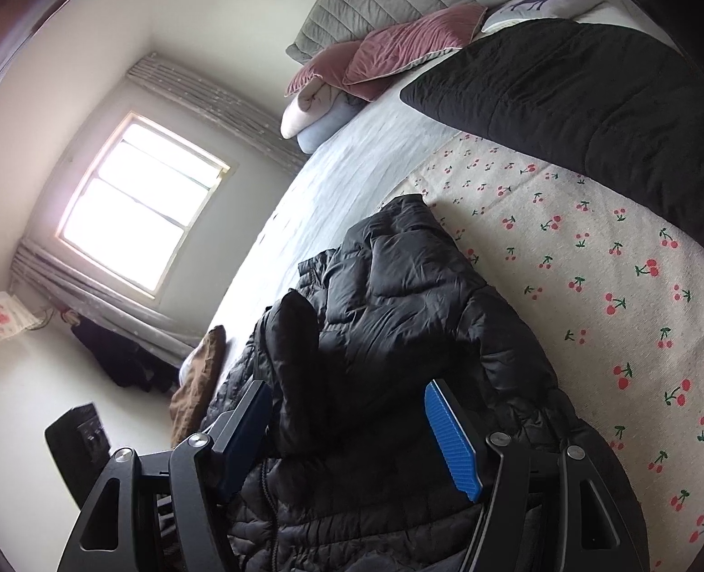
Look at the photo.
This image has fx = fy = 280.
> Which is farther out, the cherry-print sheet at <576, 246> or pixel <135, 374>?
Pixel <135, 374>, I'd say.
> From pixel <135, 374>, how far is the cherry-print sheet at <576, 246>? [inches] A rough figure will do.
Approximately 95 in.
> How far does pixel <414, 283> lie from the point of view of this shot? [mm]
I'd say 187 mm.
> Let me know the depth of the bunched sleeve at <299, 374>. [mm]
About 191 mm from the camera.
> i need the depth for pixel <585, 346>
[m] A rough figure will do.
It's 0.11 m away.
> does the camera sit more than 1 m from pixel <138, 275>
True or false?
True.
